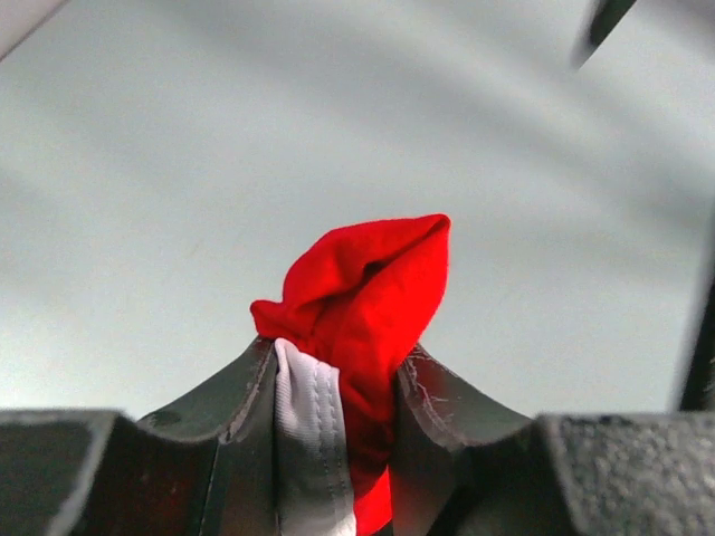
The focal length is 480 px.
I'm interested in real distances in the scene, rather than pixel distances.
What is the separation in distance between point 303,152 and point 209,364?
0.209 m

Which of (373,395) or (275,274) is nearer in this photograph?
(373,395)

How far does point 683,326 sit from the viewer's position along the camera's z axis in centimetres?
46.8

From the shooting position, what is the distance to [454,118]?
1.611 feet

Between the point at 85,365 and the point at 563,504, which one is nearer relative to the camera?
the point at 563,504

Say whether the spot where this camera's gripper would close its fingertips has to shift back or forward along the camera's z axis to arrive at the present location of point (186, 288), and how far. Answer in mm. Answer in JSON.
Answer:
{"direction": "forward", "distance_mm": 246}

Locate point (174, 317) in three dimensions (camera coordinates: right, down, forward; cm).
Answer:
(-14.9, 4.0, 38.6)

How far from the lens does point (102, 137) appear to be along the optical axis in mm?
418

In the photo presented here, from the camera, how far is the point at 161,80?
0.445 meters

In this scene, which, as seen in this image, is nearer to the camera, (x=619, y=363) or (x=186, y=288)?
(x=186, y=288)

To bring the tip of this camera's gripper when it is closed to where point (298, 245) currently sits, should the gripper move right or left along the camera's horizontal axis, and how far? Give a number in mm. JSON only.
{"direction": "left", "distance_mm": 46}

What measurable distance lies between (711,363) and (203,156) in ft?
1.687

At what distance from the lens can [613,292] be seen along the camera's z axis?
18.33 inches

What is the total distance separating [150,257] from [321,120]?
20.4cm

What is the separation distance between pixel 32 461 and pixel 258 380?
0.059m

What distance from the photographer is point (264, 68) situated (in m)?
0.468

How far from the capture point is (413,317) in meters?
0.110

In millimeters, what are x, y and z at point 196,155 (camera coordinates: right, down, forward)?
(-146, -102, 430)

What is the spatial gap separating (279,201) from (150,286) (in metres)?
0.132

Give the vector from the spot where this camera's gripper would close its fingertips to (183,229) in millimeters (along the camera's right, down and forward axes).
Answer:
(-144, -52, 259)

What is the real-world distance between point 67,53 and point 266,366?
1.556 ft

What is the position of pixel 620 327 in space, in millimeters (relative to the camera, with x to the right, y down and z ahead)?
(247, 56, 456)

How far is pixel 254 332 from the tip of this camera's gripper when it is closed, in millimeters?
259

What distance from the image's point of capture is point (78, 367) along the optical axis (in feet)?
1.188

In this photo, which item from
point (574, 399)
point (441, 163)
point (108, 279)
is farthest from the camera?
point (441, 163)

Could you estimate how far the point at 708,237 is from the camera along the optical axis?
50.5 cm

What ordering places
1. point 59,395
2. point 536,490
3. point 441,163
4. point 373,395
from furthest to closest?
point 441,163 → point 59,395 → point 373,395 → point 536,490
